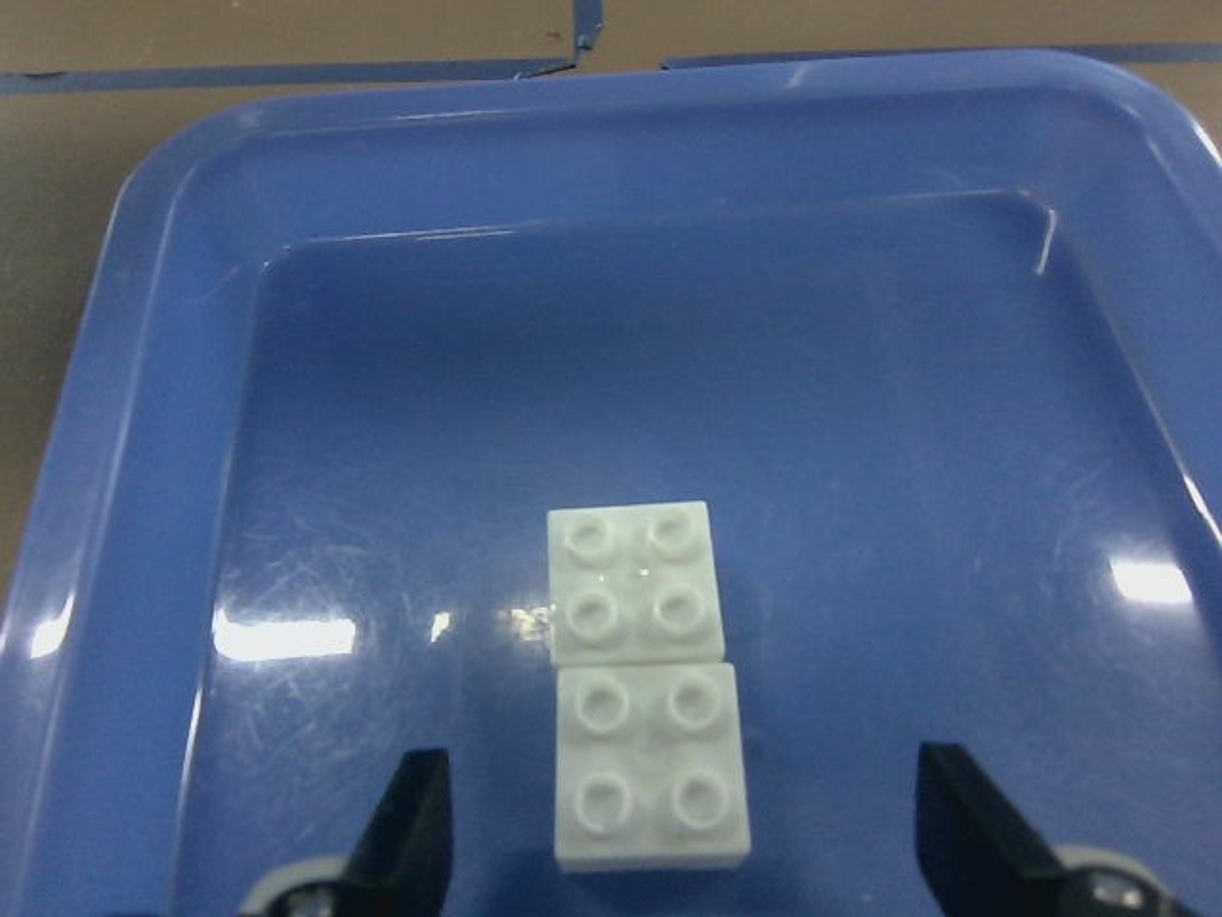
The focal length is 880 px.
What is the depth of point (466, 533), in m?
0.20
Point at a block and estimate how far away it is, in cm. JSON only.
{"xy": [652, 788], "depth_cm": 14.9}
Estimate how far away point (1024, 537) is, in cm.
19.3
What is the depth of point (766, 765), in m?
0.17
